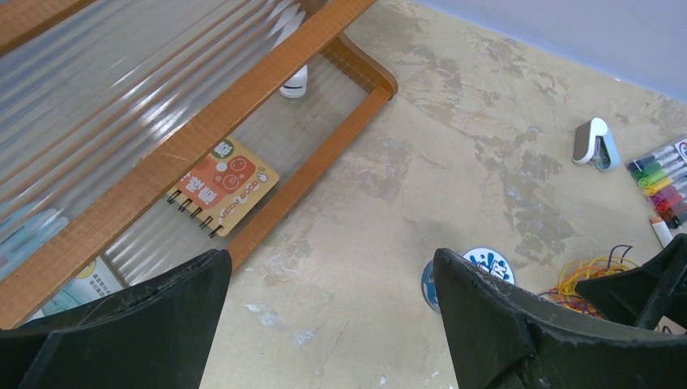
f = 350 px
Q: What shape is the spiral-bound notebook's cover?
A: Rectangular with rounded corners
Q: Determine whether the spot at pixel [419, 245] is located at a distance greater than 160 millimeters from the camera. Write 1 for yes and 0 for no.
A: 1
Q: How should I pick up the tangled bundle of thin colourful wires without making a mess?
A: Gather the whole bundle gently from underneath rather than tugging on a single strand.
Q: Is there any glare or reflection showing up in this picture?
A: Yes, bright streaks of light reflect off the ridged clear panel on the left.
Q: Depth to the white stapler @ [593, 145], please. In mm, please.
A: 439 millimeters
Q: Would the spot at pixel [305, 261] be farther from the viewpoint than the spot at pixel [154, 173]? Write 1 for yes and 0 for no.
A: 1
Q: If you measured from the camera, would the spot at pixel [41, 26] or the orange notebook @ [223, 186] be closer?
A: The spot at pixel [41, 26]
